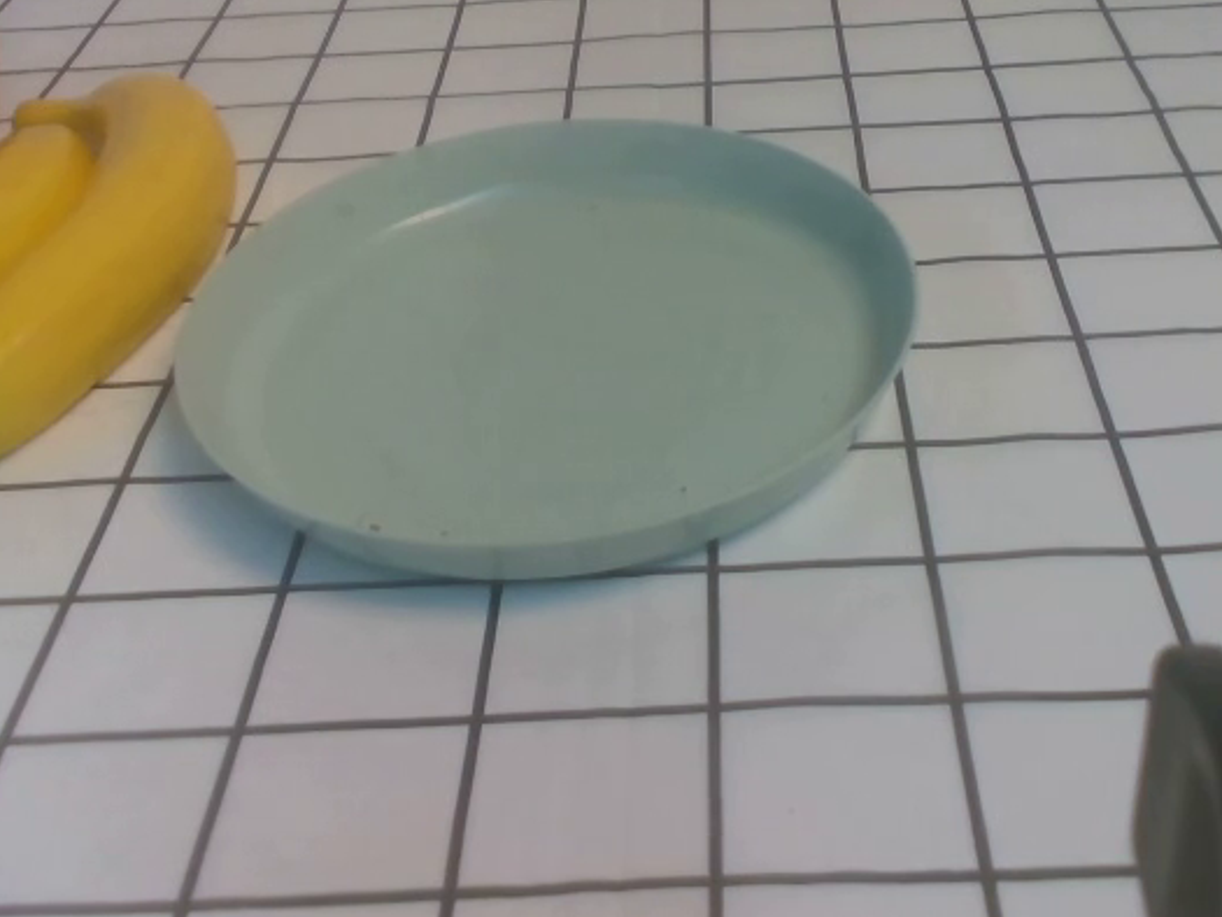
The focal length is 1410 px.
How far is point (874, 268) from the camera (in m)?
0.41
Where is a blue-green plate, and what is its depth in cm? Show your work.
Location: (550, 345)
Edges: (175, 350), (904, 350)
Size in the image = 904 - 175 = 729 px
True size ≈ 19.2 cm
Depth = focal length * true size / size in the image = 1410 * 19.2 / 729 = 37.1 cm
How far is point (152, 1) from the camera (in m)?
0.63
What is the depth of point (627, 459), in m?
0.36
